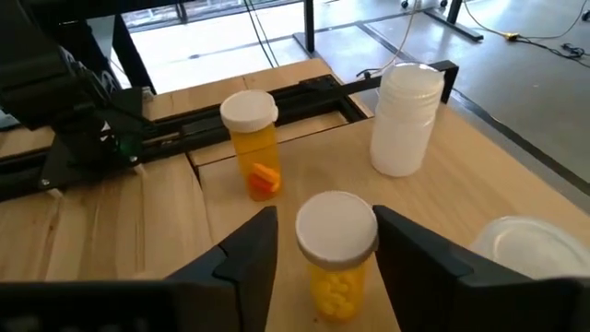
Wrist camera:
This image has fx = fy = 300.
If this photo were mirrored left to right, would the white bottle near (404, 117) end up on the left half?

yes

Someone says the white bottle near (404, 117) is nearer to the camera than the white-capped amber bottle near (336, 254). Are they right?

no

Pulled directly away from the camera, would the white bottle near (404, 117) lead the way ahead of the white-capped amber bottle near (336, 254)?

yes

In photo terms, if a rope tied to the white bottle near (404, 117) is pulled leftwards, does the white bottle near (404, 117) move toward the centre or away from the centre?

toward the centre

